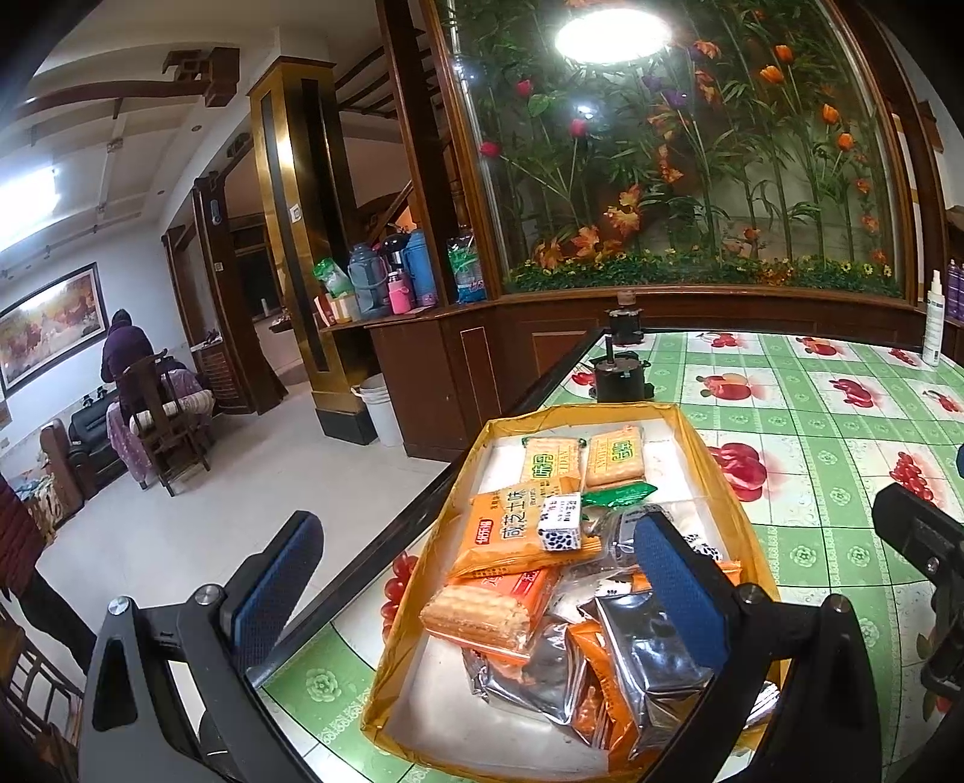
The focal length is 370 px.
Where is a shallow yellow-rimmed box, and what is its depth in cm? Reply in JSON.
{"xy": [717, 476], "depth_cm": 21.3}
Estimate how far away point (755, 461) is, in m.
0.270
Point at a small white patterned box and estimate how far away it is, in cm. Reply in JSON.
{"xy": [561, 521], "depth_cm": 16.9}
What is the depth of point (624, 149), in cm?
102.6
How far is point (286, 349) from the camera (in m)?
3.900
